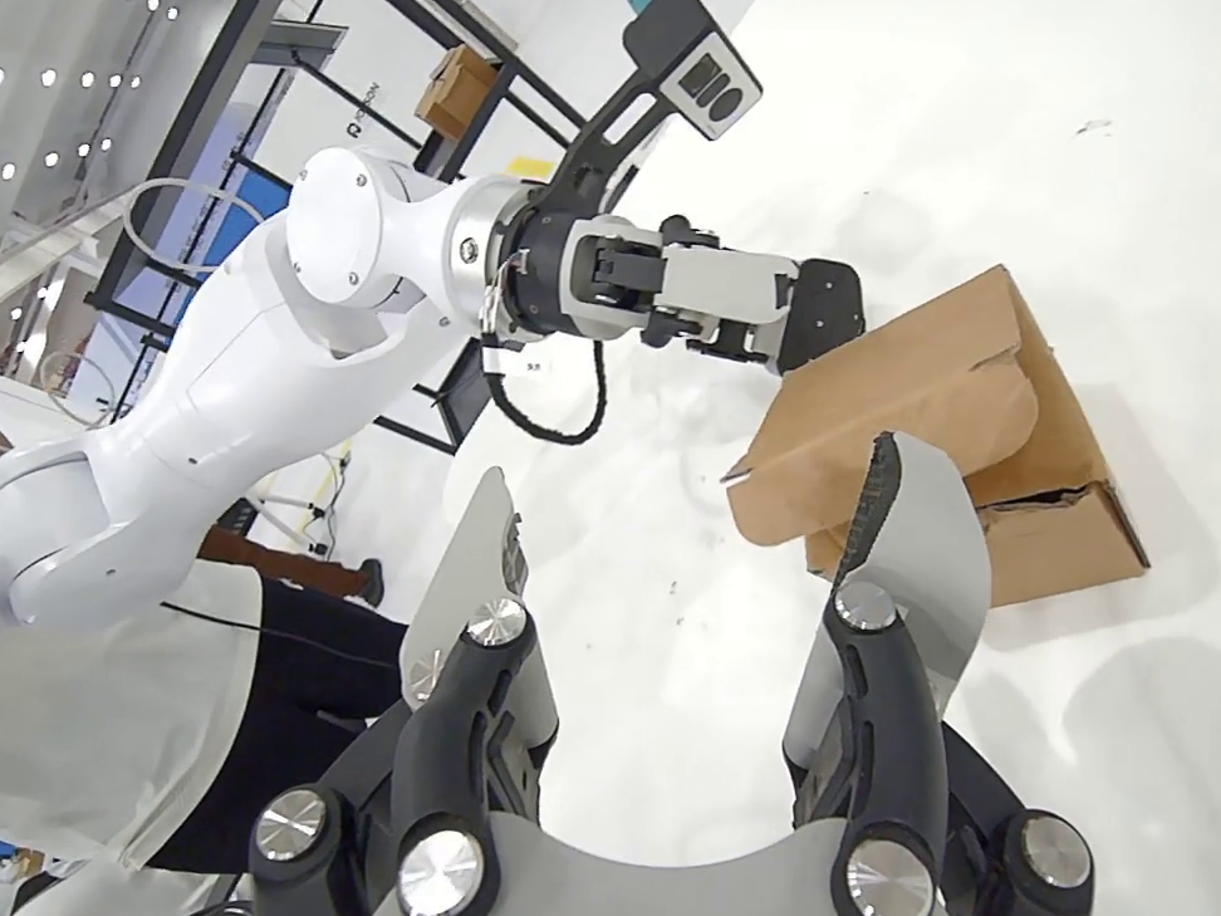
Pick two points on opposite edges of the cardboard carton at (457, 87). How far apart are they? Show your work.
Physical size ~ 16.3 cm
Endpoints: (435, 128), (477, 52)
Size in pixels = sqrt((477 - 435)**2 + (128 - 52)**2) = 87 px
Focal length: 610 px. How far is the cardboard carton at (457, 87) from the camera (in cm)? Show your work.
Depth = focal length * physical size / size in pixels = 610 * 16.3 / 87 = 114.3 cm
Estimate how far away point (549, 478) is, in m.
0.49
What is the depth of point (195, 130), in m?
0.99
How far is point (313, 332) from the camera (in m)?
0.32
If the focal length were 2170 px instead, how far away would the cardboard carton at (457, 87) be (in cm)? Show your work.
Depth = focal length * physical size / size in pixels = 2170 * 16.3 / 87 = 406.6 cm
